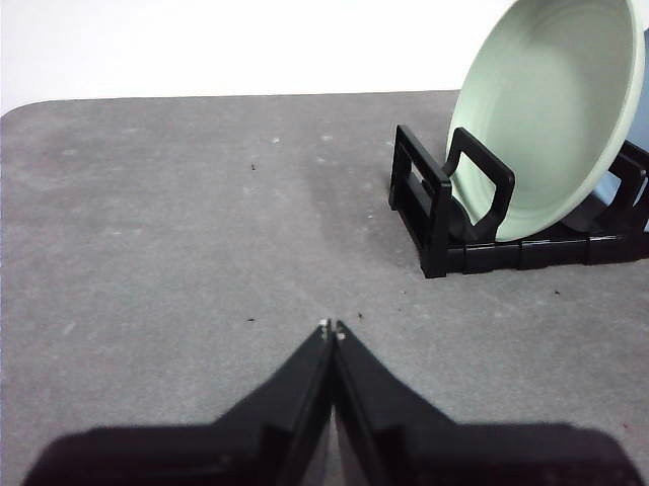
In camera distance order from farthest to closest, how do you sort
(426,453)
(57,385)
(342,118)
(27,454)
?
1. (342,118)
2. (57,385)
3. (27,454)
4. (426,453)

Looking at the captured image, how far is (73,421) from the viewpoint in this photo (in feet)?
0.793

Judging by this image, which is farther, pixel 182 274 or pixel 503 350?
pixel 182 274

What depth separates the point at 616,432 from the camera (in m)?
0.239

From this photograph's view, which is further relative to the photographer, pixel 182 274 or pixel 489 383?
pixel 182 274

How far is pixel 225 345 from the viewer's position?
28.7 centimetres

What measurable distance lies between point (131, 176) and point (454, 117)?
1.091 ft

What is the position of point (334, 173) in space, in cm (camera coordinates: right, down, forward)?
(0.2, -7.7, 50.4)

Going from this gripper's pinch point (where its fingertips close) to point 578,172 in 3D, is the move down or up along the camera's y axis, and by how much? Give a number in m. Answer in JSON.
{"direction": "up", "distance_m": 0.074}

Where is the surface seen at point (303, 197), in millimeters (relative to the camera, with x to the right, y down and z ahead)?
(-28, -45, 454)

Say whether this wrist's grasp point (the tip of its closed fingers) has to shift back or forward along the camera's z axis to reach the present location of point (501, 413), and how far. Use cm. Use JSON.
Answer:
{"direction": "forward", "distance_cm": 11.6}

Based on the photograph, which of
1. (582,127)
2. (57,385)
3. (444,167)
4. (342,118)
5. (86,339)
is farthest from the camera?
(342,118)

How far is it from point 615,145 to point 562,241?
0.319ft

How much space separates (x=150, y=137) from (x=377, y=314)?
41.6 cm

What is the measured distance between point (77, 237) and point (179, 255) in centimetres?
9.5

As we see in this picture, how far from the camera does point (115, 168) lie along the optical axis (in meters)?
0.501

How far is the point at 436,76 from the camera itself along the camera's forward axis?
78.0 centimetres

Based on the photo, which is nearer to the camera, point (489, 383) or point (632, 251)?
point (489, 383)

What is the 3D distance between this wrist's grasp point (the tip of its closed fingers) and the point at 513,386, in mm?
176

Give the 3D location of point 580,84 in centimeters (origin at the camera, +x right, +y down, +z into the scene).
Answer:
(17.6, -11.3, 32.9)

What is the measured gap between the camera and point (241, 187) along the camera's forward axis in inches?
18.49

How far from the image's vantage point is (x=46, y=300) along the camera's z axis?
0.320 m

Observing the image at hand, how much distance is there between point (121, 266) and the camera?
0.352 meters

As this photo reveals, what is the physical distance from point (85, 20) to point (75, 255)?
1.542 ft

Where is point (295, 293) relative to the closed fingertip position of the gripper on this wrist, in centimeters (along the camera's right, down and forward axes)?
(-2.6, 0.9, 19.7)

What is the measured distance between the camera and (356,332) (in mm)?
298

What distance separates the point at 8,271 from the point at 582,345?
405 mm
